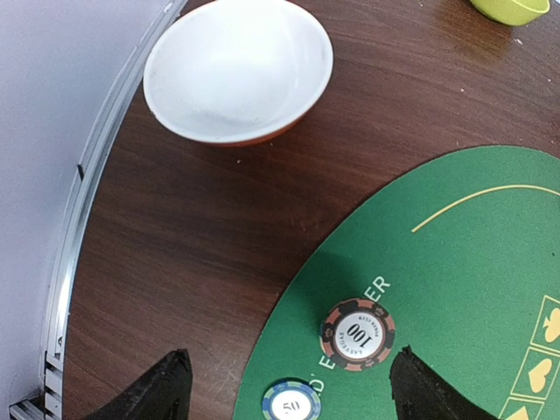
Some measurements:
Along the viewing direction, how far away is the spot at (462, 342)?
around 17.5 centimetres
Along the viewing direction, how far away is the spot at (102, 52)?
around 21.6 centimetres
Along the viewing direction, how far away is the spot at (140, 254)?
around 19.5 centimetres
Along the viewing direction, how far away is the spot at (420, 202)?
around 19.3 centimetres
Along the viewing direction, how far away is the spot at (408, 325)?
around 17.9 centimetres
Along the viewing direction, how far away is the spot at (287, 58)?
around 18.8 centimetres
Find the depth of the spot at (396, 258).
around 18.7 centimetres
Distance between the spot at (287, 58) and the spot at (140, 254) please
around 17.6 centimetres
